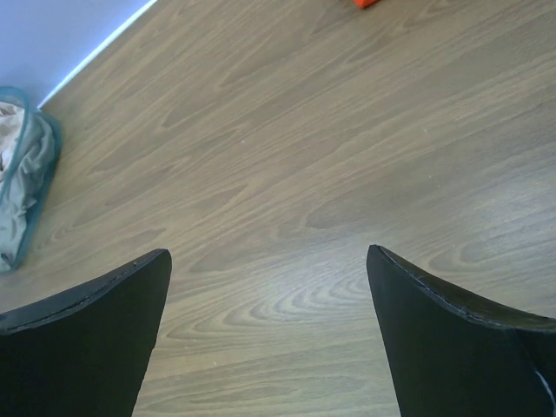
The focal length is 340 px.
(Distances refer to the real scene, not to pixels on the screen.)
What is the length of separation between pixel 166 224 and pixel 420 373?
0.390 m

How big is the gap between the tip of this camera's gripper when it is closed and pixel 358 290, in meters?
0.167

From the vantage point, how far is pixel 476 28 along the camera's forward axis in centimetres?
27.8

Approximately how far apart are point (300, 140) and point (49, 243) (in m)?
0.504

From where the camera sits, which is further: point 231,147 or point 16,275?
point 16,275

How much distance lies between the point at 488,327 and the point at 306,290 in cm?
25.9

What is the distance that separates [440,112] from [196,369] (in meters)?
0.347

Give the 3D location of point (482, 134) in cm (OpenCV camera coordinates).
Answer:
(15.6, -5.9, 26.1)

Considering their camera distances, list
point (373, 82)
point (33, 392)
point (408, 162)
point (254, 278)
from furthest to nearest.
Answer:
point (254, 278)
point (373, 82)
point (408, 162)
point (33, 392)

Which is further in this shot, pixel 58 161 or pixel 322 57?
pixel 58 161

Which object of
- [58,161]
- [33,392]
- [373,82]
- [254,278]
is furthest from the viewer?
[58,161]

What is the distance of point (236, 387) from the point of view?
336 millimetres

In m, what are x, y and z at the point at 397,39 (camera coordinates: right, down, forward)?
(0.109, -0.158, 0.314)

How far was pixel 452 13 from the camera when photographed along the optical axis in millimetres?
291

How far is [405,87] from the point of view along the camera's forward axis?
301mm

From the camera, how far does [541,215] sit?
0.232 metres

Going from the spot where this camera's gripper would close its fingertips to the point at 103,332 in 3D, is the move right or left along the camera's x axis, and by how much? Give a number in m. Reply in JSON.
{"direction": "left", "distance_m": 0.043}

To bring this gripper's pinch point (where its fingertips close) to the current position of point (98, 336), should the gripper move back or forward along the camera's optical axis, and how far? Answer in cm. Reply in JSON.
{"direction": "back", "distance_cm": 5.9}

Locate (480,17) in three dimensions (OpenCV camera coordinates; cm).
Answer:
(16.4, -15.8, 27.7)

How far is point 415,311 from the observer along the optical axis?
3.84 inches

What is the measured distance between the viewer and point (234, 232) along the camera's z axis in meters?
0.375

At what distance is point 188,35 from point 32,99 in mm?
463

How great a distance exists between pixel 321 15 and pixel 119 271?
35.8 cm

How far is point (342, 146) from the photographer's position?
32.4 cm

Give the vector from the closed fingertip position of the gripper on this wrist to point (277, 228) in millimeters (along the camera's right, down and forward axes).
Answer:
(3, -2, 198)

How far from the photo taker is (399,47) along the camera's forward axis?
1.021 ft

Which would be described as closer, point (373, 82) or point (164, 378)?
point (373, 82)
